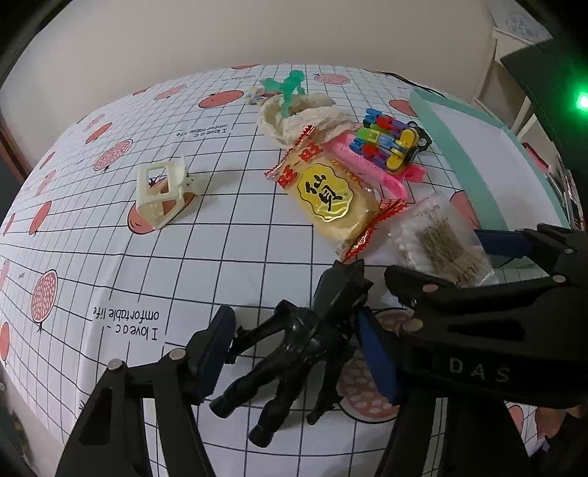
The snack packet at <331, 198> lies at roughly 12 centimeters from the camera.
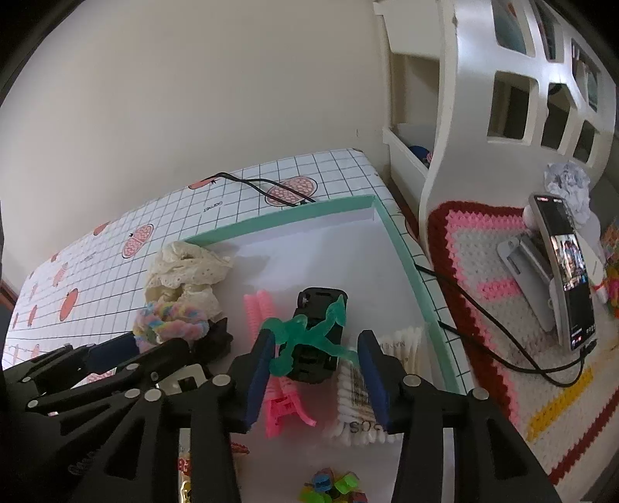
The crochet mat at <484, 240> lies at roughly 18 centimeters from the camera.
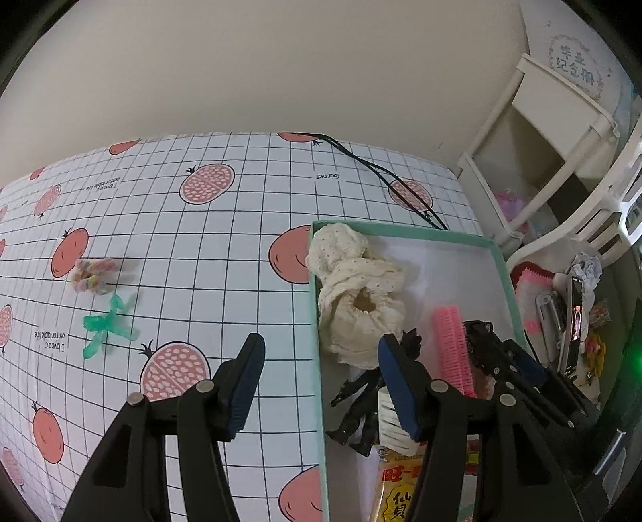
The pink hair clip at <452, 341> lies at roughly 18 centimeters from the camera.
